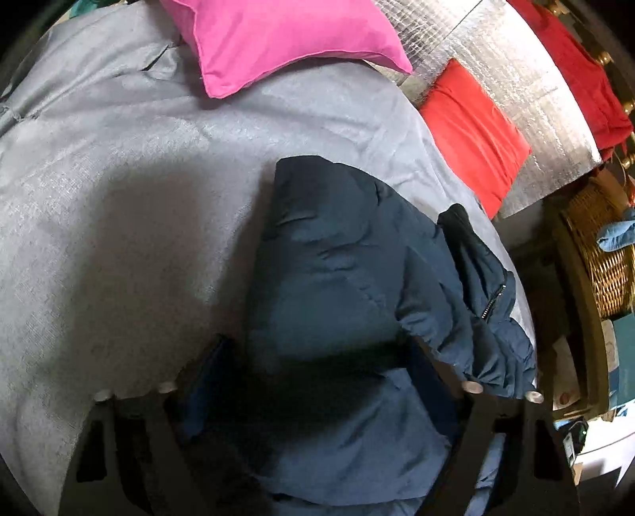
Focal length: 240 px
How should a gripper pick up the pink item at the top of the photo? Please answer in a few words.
Pinch an edge or corner gently.
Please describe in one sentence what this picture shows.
A robotic gripper is positioned over a dark blue padded jacket lying on a grey cover, with bright cushions and a wicker basket nearby.
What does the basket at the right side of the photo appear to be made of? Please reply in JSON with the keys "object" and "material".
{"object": "basket", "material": "woven wicker"}
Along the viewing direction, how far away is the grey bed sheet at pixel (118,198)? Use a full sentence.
The grey bed sheet at pixel (118,198) appears at a camera distance of 10.0cm.
